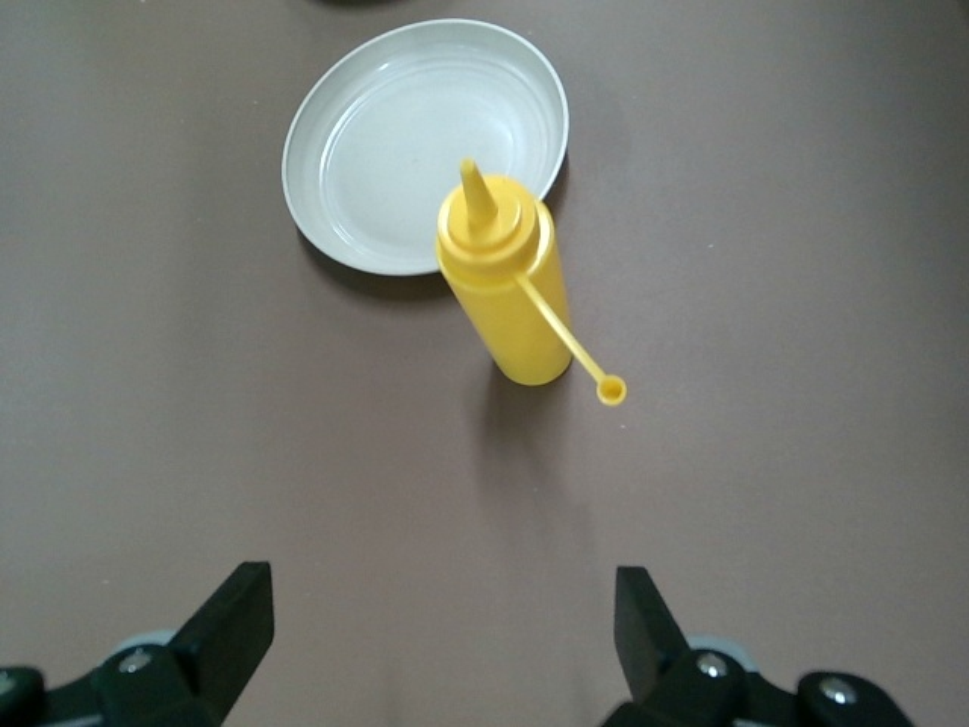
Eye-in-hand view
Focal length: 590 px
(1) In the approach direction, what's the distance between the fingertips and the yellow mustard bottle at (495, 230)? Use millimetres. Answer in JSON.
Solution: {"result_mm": 59}
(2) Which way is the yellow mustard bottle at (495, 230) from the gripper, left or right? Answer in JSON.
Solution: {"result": "right"}
